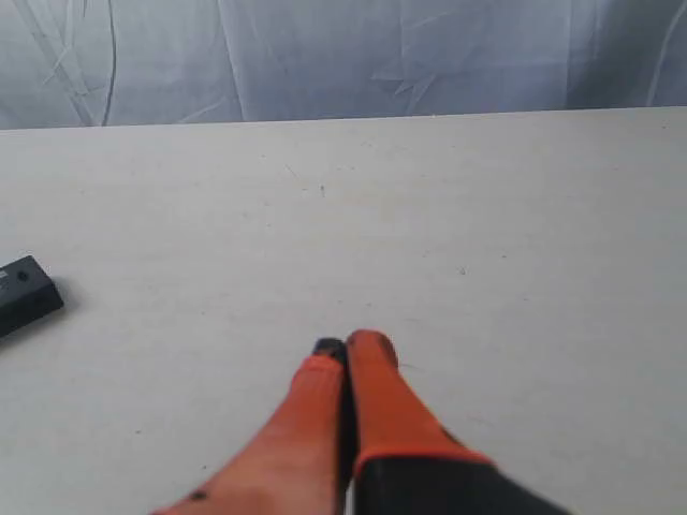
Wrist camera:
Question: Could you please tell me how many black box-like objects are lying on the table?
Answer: There is one black box-like object on the table.

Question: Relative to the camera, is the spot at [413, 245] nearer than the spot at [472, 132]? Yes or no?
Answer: Yes

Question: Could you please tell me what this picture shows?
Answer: It shows an orange and black gripper reaching over a pale, mostly empty tabletop, with a black object at the left edge.

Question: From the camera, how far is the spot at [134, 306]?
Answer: 41.0 cm

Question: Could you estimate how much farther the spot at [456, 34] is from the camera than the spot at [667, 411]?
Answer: 41.5 cm

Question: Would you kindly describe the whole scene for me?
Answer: A light-coloured table with a few small marks fills most of the view, and a wrinkled grey-blue sheet hangs behind it. Orange and black gripper fingers come in from the bottom, held close together. A black box-like object is partly visible at the left edge.

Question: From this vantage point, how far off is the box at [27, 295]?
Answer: 39.3 cm

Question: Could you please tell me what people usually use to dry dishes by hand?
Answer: A tea towel.

